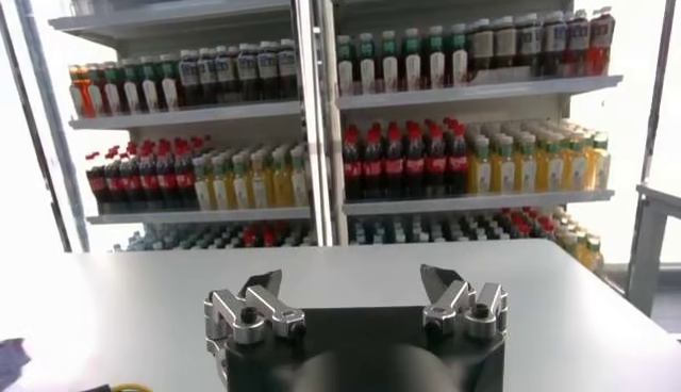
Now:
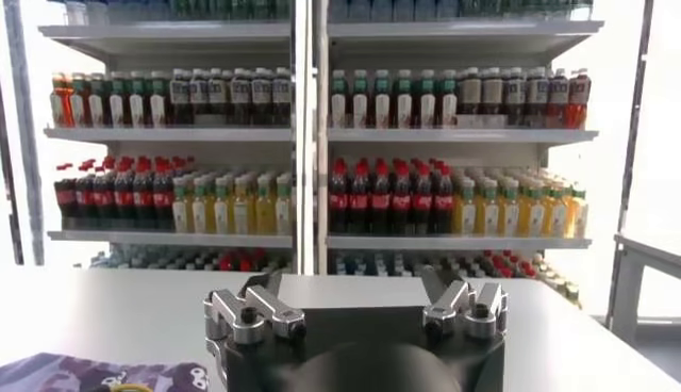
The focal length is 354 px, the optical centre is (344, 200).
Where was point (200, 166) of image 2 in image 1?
[217, 145]
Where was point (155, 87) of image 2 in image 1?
[165, 71]
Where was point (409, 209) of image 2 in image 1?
[423, 172]
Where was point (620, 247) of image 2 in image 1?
[643, 197]
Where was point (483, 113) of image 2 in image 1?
[497, 67]
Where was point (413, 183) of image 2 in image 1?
[426, 146]
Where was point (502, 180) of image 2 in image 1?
[519, 136]
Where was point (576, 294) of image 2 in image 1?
[597, 246]
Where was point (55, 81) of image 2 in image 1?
[72, 73]
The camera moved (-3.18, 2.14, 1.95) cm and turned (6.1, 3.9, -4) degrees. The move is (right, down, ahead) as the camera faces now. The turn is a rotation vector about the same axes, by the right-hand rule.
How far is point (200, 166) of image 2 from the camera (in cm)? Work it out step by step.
Match in image 1: (217, 145)
Lens distortion: small
Corrected for the turn = (217, 145) rotated by (-6.1, -3.9, 4) degrees = (194, 172)
Disparity in x = 194 − 200 = -6 px, too small to triangulate
Depth ≈ 146.5 cm
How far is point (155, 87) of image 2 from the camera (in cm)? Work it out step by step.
Match in image 1: (165, 71)
Lens distortion: small
Corrected for the turn = (165, 71) rotated by (-6.1, -3.9, 4) degrees = (149, 96)
Disparity in y = 96 − 87 = 9 px, too small to triangulate
Depth ≈ 121.4 cm
